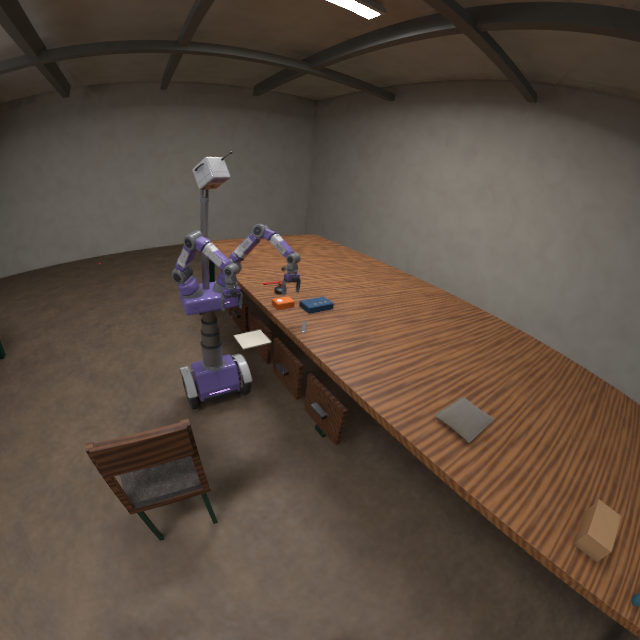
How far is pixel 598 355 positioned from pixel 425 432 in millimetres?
3945

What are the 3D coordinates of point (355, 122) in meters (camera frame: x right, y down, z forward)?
(0.851, -4.735, 6.026)

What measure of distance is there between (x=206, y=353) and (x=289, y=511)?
1.270 meters

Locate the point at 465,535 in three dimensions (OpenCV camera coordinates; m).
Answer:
(0.953, 1.412, 1.428)

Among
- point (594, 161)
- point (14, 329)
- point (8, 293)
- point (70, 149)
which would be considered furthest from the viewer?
point (70, 149)

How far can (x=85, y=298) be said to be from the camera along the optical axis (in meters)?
3.735

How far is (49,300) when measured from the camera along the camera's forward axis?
11.567 ft

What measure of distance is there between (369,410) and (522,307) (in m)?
3.990

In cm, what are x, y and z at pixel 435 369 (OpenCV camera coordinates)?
(68.7, 29.4, 166.4)

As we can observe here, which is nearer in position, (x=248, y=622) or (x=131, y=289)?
(x=248, y=622)

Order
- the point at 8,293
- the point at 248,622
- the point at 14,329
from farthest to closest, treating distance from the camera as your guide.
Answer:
the point at 8,293, the point at 14,329, the point at 248,622

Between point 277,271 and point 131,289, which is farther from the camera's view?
point 131,289

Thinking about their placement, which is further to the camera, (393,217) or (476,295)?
(393,217)

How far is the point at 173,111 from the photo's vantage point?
16.833ft

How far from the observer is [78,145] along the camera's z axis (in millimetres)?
4216

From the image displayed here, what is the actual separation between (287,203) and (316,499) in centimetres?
779.5

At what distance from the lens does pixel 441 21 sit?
1826mm

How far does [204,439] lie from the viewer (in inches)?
78.82

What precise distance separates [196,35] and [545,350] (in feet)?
19.623

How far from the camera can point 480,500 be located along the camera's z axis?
0.882m

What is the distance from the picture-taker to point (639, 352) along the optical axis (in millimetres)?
2363

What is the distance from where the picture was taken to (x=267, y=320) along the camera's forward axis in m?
3.760

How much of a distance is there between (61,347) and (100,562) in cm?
266.8
